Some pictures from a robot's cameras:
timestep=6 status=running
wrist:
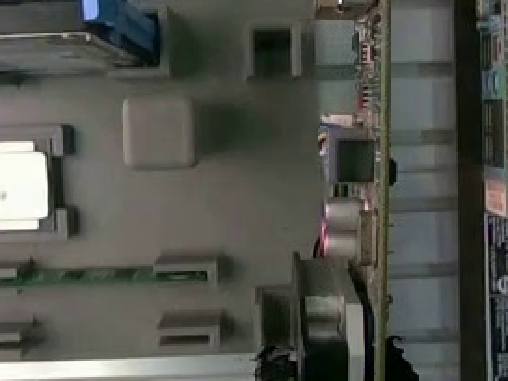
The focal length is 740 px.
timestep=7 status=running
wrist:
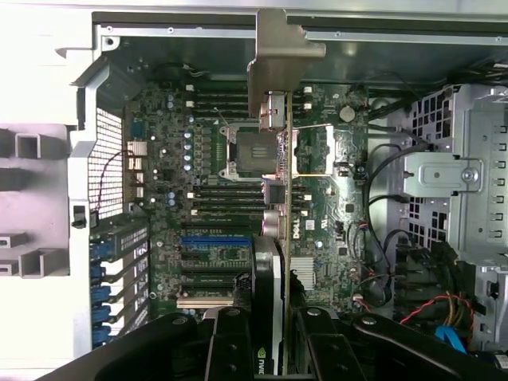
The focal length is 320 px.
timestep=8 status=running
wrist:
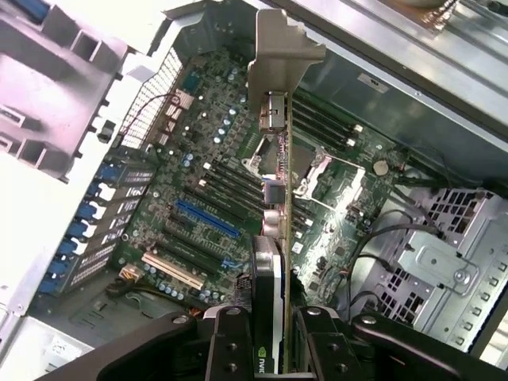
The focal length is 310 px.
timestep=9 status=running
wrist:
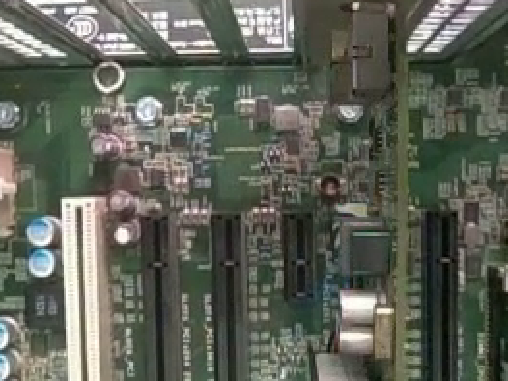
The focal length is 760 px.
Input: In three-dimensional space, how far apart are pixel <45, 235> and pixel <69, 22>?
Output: The distance is about 69 millimeters.
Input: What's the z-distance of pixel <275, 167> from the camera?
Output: Roughly 222 millimeters.
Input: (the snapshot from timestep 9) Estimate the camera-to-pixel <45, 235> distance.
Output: Around 219 millimeters.
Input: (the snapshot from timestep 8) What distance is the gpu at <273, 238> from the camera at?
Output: Around 147 millimeters.
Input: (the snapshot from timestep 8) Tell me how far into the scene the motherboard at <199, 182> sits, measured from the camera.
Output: Its depth is about 406 millimeters.
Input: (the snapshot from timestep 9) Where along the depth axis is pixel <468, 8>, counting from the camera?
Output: Depth: 157 millimeters.
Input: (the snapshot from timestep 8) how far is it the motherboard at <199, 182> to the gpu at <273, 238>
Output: 274 millimeters or so.
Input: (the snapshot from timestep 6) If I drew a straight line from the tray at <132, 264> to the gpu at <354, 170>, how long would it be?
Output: It's about 306 millimeters.
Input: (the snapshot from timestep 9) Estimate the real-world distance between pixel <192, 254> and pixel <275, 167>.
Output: Around 35 millimeters, point to point.
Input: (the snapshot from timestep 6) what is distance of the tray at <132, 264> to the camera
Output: It's roughly 432 millimeters from the lens.
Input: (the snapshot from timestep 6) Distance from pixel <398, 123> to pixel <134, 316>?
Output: Best guess: 191 millimeters.
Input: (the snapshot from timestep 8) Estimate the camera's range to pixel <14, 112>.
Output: It's roughly 387 millimeters from the lens.
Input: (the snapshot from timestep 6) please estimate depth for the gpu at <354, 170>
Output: Around 143 millimeters.
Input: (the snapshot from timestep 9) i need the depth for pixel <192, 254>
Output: It's 223 millimeters away.
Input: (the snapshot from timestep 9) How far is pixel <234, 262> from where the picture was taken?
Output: About 218 millimeters.
